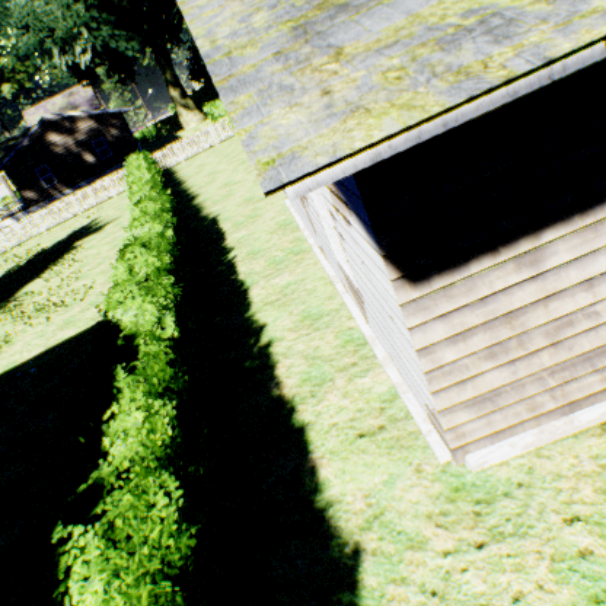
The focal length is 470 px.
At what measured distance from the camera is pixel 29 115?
67.8 meters

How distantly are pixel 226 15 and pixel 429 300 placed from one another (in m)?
2.67

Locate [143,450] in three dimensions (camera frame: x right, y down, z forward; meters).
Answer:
(-1.37, 1.25, 3.90)

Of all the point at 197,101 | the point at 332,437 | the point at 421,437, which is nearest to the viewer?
the point at 421,437

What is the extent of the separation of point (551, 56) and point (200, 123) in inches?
1886

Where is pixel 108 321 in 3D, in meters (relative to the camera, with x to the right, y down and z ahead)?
(-2.77, 0.25, 6.36)

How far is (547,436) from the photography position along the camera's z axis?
449cm

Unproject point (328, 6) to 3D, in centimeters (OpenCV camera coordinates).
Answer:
(15, -183, 281)

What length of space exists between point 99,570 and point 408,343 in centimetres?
282

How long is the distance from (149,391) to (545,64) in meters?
4.32

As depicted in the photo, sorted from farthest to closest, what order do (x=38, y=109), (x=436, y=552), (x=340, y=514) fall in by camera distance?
1. (x=38, y=109)
2. (x=340, y=514)
3. (x=436, y=552)

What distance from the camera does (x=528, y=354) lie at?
418 centimetres

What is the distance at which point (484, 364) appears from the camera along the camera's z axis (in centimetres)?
415

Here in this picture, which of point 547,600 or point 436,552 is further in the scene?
point 436,552

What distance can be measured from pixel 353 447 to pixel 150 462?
2379mm

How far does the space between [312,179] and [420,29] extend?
3.31ft

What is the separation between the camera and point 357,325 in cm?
727

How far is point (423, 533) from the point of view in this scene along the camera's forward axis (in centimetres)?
433

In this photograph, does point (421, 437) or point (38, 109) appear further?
point (38, 109)

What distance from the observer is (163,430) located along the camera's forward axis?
404 cm

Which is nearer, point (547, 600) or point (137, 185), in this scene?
point (547, 600)

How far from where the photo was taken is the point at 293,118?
2077 millimetres

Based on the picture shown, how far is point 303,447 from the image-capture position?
5.61m
